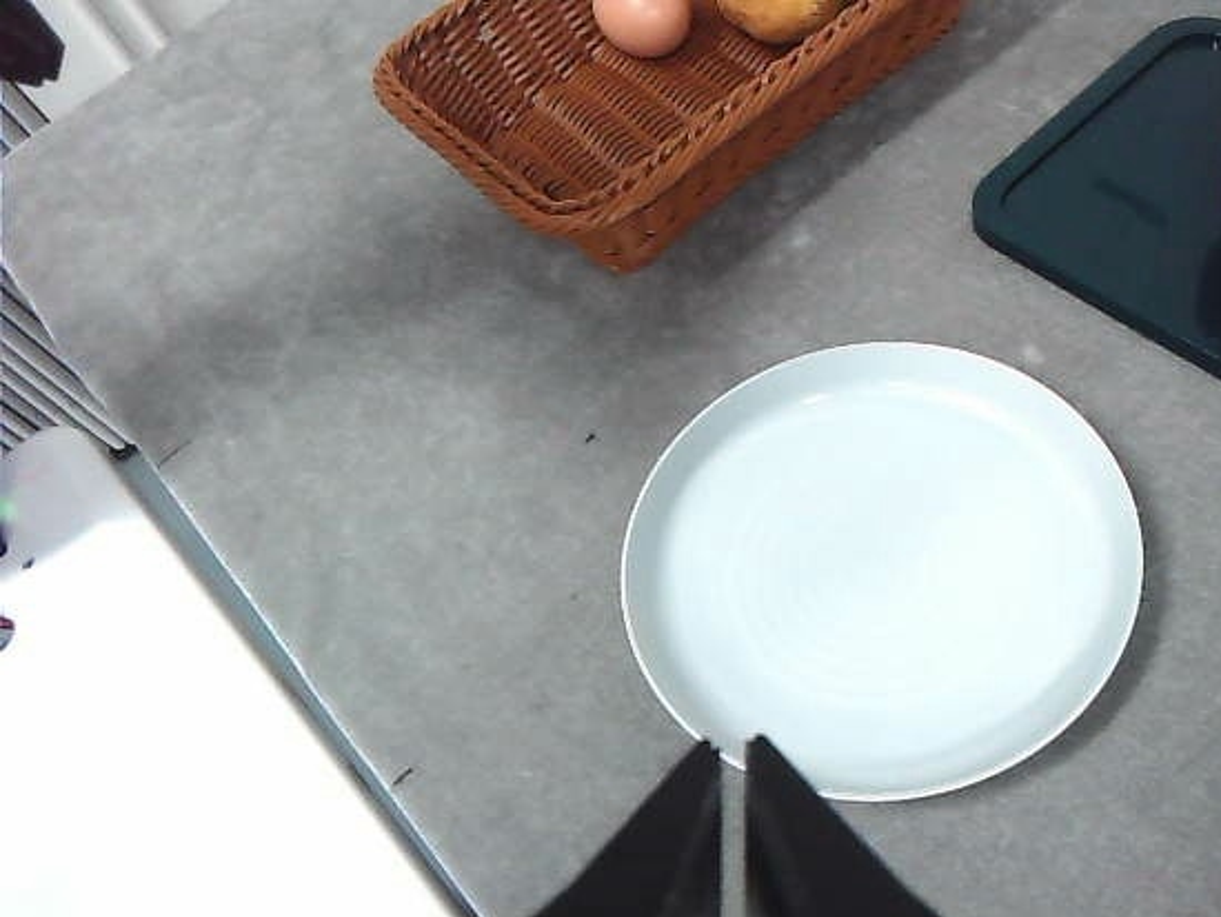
Depth estimate for the plate at (x=884, y=549), please. 377 millimetres
What's the actual width across the plate at (x=884, y=549)? 184 millimetres
